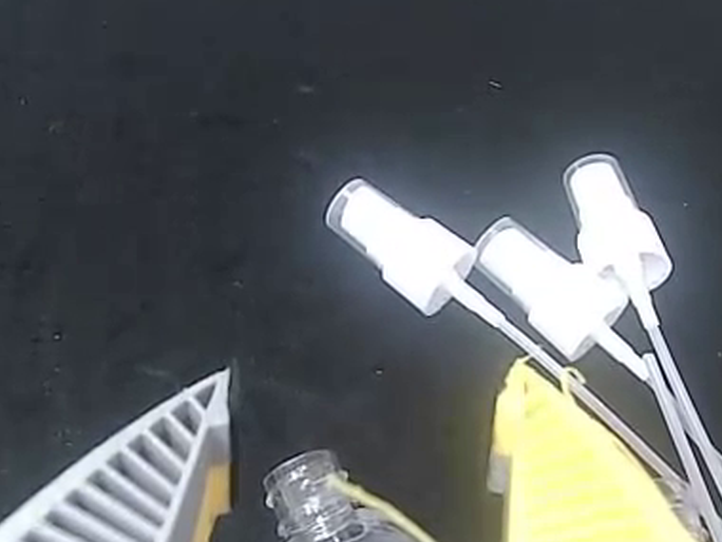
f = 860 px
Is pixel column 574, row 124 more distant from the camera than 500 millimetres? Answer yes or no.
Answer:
No
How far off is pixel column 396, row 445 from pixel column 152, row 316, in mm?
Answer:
About 77 millimetres
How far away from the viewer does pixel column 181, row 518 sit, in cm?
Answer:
About 9.7 centimetres
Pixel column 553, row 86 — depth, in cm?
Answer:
About 31.0 centimetres
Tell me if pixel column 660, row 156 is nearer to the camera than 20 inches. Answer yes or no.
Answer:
Yes
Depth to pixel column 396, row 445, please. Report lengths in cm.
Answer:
About 23.1 centimetres
